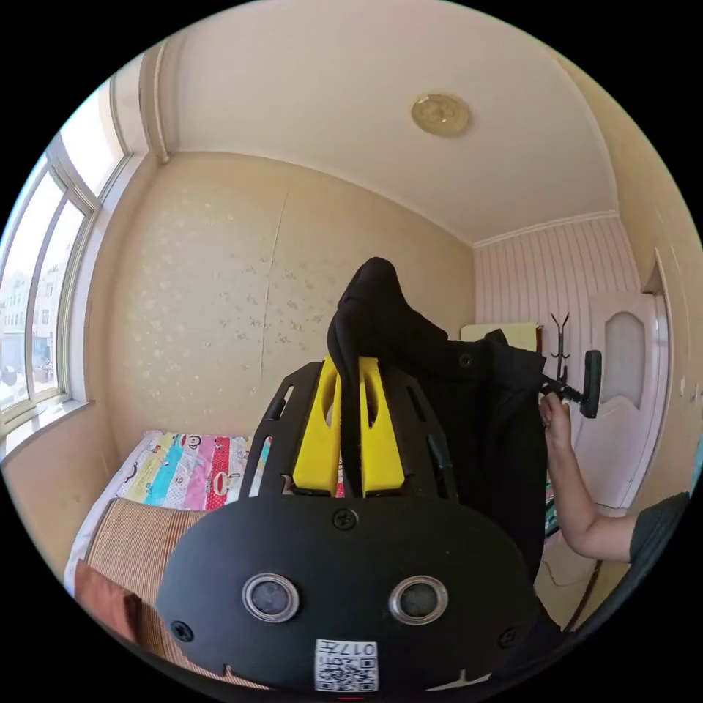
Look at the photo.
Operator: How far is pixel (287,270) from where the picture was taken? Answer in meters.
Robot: 1.67m
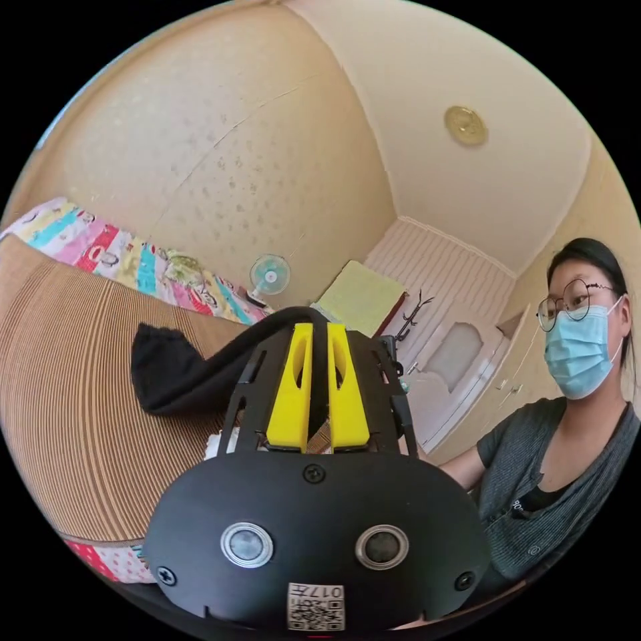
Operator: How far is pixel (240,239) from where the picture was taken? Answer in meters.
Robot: 1.61m
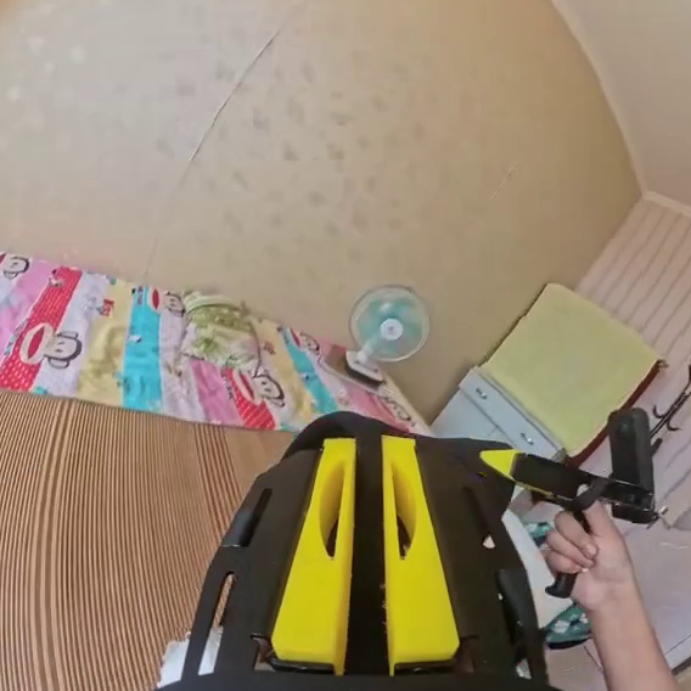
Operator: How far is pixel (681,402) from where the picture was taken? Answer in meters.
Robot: 1.64m
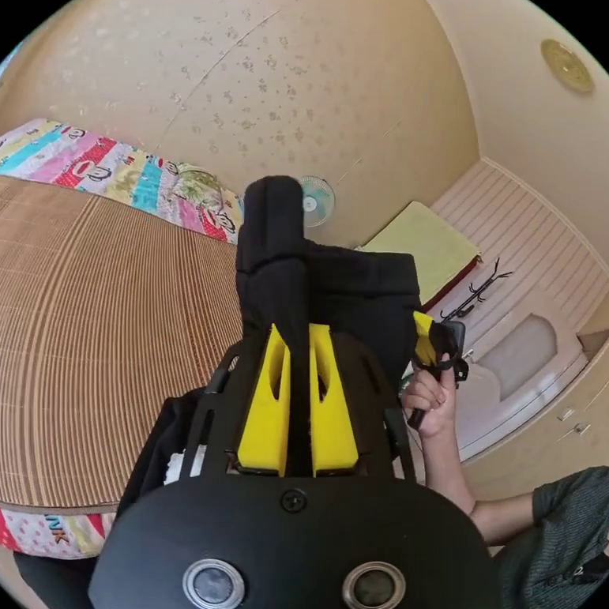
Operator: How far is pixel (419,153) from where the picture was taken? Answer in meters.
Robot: 1.93m
